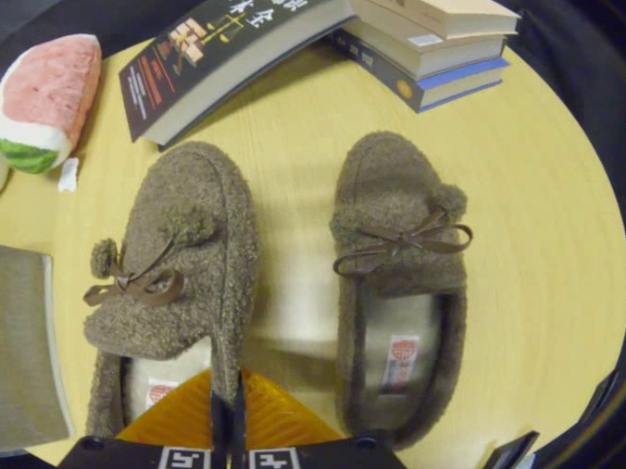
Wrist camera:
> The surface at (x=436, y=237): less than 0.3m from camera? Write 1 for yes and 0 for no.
1
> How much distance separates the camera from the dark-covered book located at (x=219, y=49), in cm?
21.7
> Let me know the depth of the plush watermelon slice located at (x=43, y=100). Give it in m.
0.208
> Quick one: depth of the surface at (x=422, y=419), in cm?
13.5
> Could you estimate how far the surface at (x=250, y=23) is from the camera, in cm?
20.8
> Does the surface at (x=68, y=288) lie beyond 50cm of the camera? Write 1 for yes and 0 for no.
0
